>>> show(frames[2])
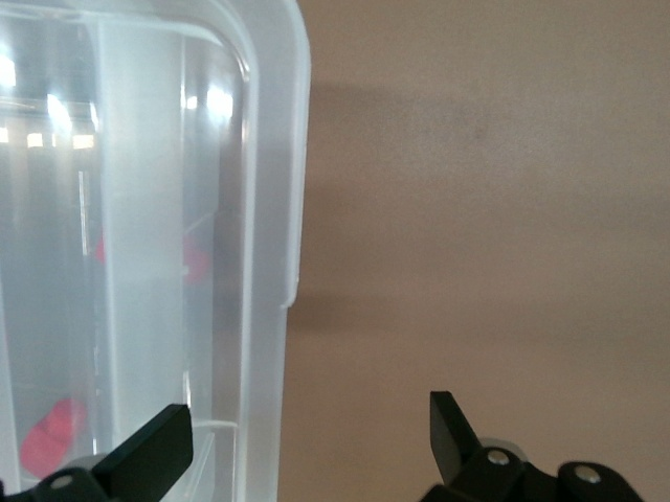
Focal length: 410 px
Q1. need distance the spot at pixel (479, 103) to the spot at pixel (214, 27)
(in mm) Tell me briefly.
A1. Somewhere around 186 mm.

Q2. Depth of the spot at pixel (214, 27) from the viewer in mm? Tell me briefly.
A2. Roughly 264 mm.

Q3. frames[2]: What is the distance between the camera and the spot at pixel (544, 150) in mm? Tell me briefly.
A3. Roughly 288 mm.

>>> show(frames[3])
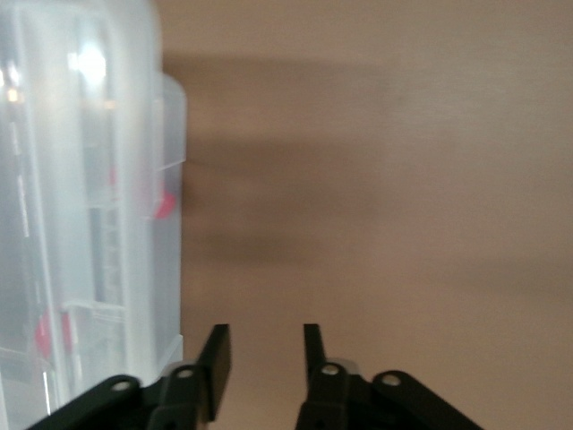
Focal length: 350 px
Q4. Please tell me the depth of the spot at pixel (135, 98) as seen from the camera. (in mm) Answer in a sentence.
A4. The camera is 170 mm from the spot at pixel (135, 98).

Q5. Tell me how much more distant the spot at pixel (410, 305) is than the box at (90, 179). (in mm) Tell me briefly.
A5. Estimated 111 mm.

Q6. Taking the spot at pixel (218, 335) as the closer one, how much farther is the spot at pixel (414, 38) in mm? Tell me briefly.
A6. Roughly 123 mm farther from the camera.

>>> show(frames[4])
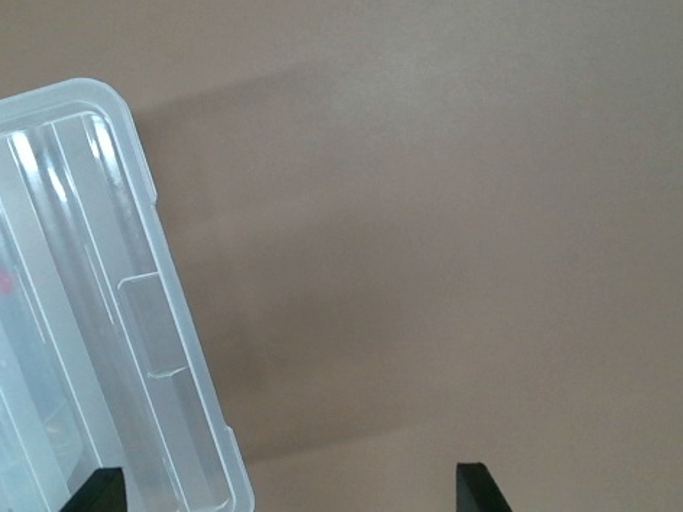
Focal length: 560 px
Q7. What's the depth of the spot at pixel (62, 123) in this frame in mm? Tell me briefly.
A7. Approximately 445 mm.

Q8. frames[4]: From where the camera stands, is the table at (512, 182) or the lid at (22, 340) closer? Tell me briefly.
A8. The lid.

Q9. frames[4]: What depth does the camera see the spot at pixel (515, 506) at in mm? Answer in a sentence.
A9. I'd say 674 mm.

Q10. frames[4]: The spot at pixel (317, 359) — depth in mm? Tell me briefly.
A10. About 637 mm from the camera.

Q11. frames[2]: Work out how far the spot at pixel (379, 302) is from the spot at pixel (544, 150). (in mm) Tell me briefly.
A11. Looks like 163 mm.

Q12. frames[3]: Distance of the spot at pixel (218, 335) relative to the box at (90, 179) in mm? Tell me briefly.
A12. Somewhere around 137 mm.

